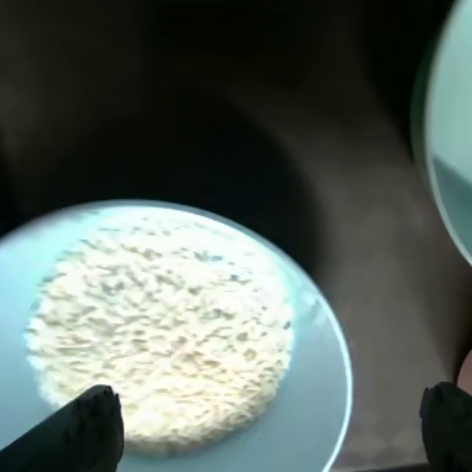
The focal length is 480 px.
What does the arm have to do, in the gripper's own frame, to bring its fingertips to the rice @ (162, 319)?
1.5 in left; 1.1 in down; 2.8 in forward
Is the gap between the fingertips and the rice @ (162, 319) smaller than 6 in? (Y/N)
Y
